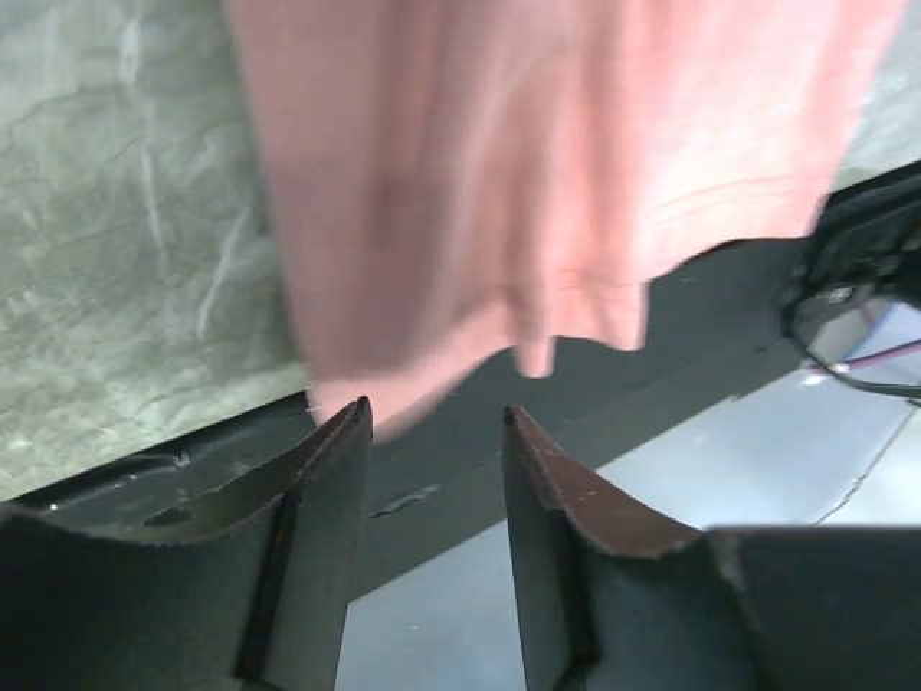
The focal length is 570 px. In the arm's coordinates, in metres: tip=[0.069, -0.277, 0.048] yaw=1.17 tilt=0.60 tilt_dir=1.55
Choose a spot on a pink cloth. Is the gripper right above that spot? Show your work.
Pink cloth: pixel (487, 166)
Spot straight below the gripper: (379, 346)
Error right in the picture ≈ 0.037 m
Error up in the picture ≈ 0.049 m
Picture right, in the arm's axes = (cos(yaw), sin(yaw)) = (cos(1.17), sin(1.17)) = (0.390, 0.921)
Picture up, in the arm's axes = (-sin(yaw), cos(yaw)) = (-0.921, 0.390)
Move = error right × picture right + error up × picture up = 0.037 × (0.390, 0.921) + 0.049 × (-0.921, 0.390) = (-0.031, 0.053) m
New position = tip + move = (0.069, -0.277) + (-0.031, 0.053) = (0.038, -0.224) m
Length of the move = √((-0.031)² + 0.053²) = 0.061 m
Lined up (within 0.02 m)? 0.061 ≥ 0.02, so no
